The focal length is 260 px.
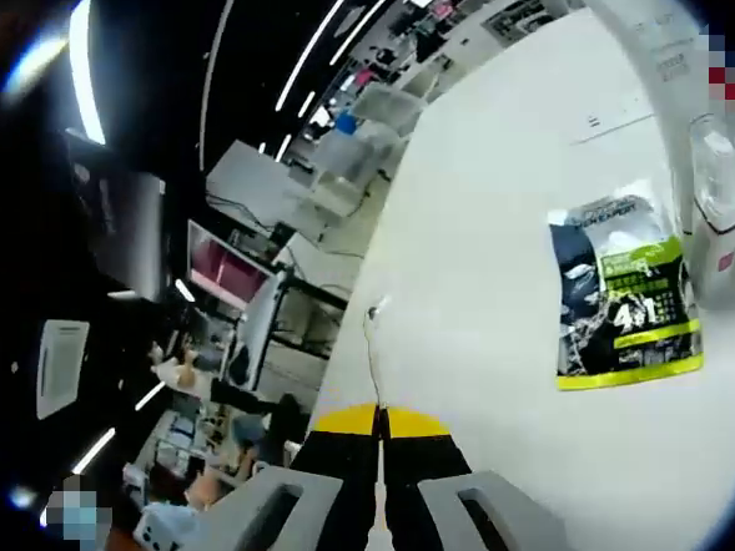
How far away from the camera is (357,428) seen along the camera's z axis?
0.271 feet

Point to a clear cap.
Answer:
(720,185)

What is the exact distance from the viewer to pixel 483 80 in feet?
1.627

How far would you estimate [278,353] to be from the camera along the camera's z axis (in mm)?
1630

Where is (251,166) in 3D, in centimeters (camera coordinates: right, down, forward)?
(-202.0, -190.5, 399.0)

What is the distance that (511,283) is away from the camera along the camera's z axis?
0.733ft

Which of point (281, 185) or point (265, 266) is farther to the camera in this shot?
point (281, 185)

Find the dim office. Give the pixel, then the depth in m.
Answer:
(247, 284), 0.604 m

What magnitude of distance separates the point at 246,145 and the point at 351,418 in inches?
200.73

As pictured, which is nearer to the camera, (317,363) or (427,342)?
(427,342)

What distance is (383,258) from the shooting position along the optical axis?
0.482 metres

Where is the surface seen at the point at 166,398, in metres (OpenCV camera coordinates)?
(-4.229, 2.492, 3.858)

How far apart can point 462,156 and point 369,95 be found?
136.1cm

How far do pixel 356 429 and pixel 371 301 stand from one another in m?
0.363

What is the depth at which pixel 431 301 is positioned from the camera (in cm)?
31.4

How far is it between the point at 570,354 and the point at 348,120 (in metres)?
2.785

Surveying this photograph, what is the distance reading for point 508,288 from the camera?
22.4 centimetres

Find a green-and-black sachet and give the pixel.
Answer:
(623,291)

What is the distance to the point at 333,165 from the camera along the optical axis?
248.7 centimetres

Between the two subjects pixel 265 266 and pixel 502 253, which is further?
pixel 265 266
